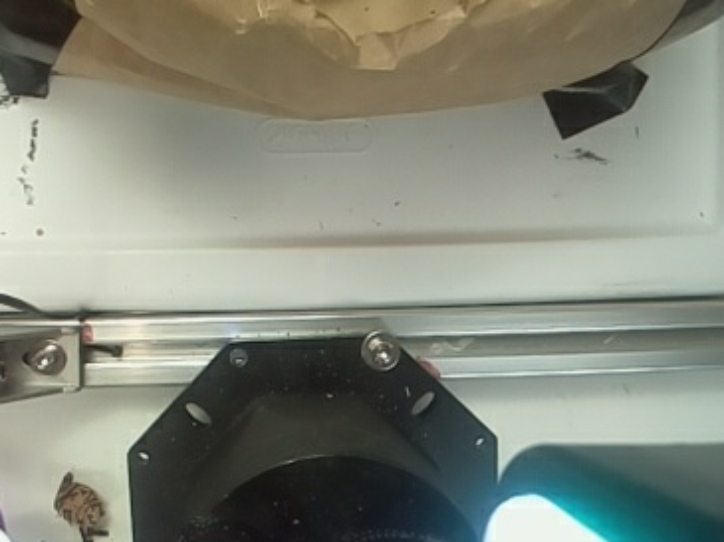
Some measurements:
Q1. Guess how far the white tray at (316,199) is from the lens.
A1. Roughly 28.7 centimetres from the viewpoint.

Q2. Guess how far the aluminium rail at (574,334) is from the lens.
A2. Roughly 31.0 centimetres from the viewpoint.

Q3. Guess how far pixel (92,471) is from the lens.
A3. Roughly 29.9 centimetres from the viewpoint.

